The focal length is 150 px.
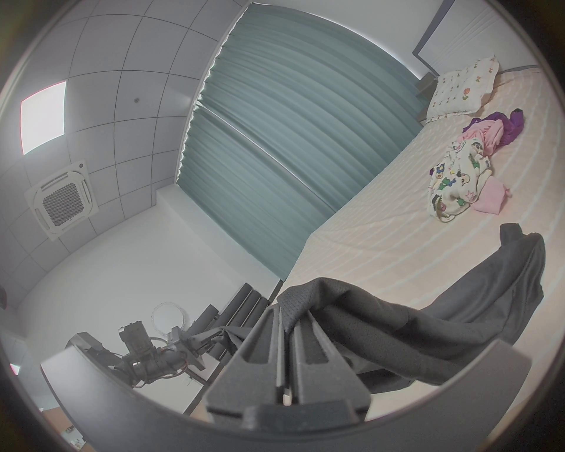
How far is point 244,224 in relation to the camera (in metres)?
2.462

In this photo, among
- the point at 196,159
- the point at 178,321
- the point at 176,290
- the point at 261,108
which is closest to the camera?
the point at 261,108

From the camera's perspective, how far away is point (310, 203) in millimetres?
1840

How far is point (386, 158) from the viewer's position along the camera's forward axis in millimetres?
1277

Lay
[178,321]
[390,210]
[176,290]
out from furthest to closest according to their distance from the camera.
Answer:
[176,290] → [178,321] → [390,210]

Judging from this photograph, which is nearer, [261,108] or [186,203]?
[261,108]

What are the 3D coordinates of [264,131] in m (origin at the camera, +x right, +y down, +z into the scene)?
(-0.208, -1.121, 1.615)

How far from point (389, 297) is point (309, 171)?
1568 mm

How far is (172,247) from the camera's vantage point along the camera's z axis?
2280mm

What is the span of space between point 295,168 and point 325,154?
390 mm

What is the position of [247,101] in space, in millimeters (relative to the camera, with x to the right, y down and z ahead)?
(-422, -1505, 1491)

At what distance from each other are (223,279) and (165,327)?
1.186 meters

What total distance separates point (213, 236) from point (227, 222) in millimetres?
355

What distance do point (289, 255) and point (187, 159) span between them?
242.7 centimetres

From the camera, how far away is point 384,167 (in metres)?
1.323

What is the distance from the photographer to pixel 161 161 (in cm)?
201.6

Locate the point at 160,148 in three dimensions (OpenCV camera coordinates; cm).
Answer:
(-189.6, -121.8, 181.9)

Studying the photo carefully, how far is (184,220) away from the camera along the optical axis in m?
2.372

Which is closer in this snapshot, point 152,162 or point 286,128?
point 286,128

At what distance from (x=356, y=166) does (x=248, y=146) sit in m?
1.317

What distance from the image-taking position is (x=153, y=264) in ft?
6.409

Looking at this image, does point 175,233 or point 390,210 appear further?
point 175,233

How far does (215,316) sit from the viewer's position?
185.1 centimetres
